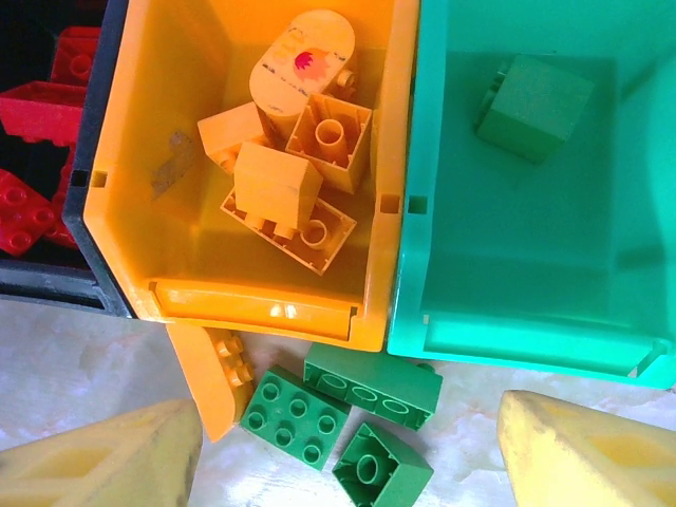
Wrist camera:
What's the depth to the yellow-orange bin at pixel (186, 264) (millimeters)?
about 223 mm
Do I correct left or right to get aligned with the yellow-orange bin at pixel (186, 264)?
left
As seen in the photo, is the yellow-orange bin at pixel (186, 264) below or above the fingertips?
above
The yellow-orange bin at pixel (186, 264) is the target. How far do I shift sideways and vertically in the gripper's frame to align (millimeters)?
86 mm to the left, then 26 mm down
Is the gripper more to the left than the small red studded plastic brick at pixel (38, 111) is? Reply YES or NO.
NO
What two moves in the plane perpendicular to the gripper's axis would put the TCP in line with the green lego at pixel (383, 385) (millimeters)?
18 mm to the right, then 61 mm down
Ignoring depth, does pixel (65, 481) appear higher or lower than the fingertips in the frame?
lower
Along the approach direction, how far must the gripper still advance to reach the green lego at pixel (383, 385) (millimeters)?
about 77 mm
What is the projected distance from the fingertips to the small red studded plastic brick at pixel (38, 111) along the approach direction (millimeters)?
about 145 mm
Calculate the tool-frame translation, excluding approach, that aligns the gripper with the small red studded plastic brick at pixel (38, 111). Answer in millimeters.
153 mm to the left, then 52 mm up
